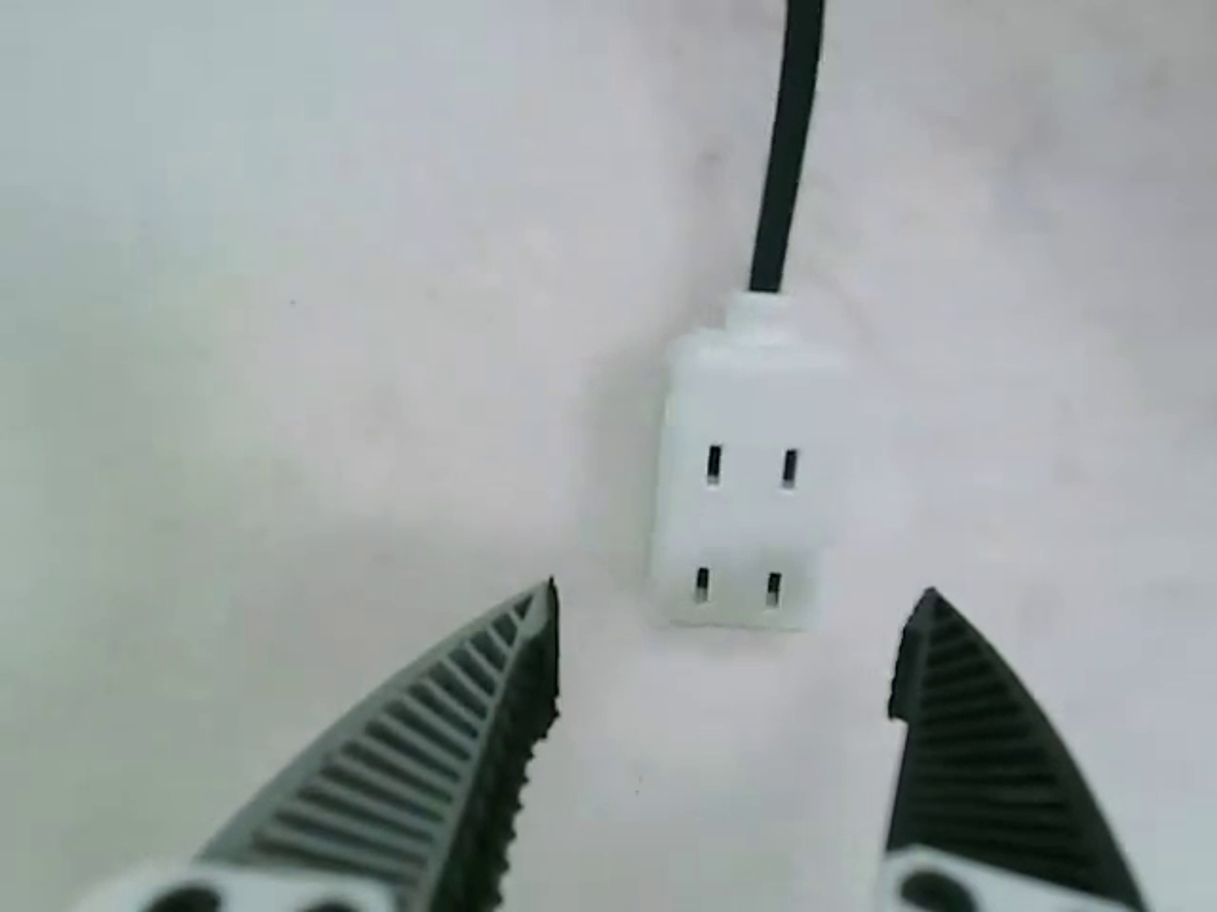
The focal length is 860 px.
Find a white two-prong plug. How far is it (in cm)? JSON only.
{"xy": [750, 441], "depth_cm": 14.8}
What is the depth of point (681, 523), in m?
0.154
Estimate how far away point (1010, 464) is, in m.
0.155
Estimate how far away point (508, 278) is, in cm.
15.5
